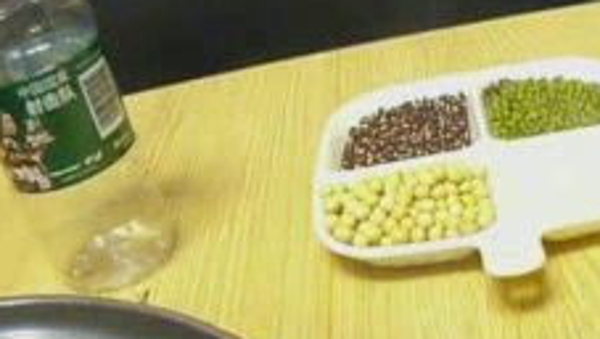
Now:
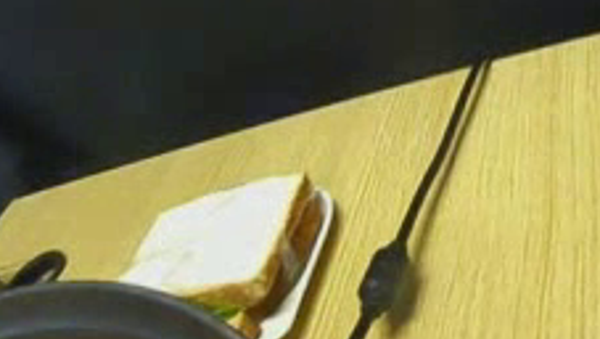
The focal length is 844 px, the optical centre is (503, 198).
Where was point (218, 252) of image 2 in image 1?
out of view
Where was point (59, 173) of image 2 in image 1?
out of view
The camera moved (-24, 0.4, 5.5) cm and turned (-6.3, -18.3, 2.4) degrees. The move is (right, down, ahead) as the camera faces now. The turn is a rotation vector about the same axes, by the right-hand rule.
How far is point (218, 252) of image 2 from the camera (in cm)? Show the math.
In image 1: out of view, so can't triangulate
Depth ~ 42.9 cm
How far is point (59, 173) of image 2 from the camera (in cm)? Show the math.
In image 1: out of view, so can't triangulate
Depth ~ 78.8 cm
